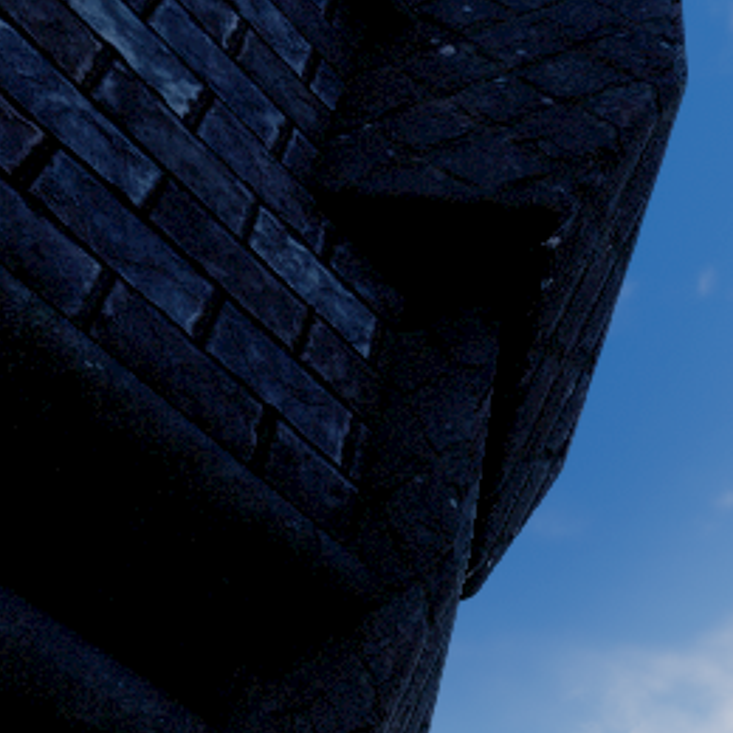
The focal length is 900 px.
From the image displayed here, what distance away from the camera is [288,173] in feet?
6.67

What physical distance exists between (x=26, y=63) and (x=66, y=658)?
39.2 inches

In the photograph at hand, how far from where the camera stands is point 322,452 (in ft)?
5.52

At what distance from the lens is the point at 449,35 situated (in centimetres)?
261

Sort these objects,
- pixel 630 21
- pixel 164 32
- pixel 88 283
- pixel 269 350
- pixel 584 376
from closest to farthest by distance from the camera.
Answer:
pixel 88 283 → pixel 269 350 → pixel 164 32 → pixel 630 21 → pixel 584 376

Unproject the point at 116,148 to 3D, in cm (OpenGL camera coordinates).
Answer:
(-44, 37, -165)

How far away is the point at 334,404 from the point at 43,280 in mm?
626

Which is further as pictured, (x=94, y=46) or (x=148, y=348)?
(x=94, y=46)

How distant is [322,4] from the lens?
2512mm

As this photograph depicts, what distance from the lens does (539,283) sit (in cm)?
211

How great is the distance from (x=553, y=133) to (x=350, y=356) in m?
0.71

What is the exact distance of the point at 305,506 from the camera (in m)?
1.58

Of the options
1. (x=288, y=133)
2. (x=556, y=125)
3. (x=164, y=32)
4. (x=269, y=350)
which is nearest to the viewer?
(x=269, y=350)

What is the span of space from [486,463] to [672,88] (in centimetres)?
95

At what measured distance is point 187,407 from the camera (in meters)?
1.47

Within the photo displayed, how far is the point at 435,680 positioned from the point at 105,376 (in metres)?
0.97

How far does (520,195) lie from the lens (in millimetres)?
2024

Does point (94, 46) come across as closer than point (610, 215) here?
Yes

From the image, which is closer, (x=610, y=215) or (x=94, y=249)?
(x=94, y=249)

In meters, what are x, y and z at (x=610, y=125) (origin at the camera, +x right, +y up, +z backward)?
(0.51, 0.49, -2.24)

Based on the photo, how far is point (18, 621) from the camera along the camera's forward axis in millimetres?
1122

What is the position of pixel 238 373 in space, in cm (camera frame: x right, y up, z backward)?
(-23, -2, -161)

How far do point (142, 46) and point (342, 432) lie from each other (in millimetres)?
826
